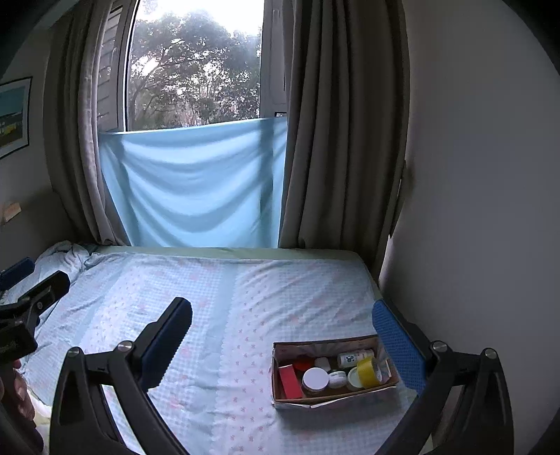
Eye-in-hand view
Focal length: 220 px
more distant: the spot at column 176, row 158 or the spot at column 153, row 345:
the spot at column 176, row 158
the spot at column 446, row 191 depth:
0.57 meters
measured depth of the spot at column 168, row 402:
0.41 meters
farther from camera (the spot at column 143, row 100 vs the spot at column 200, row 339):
the spot at column 143, row 100
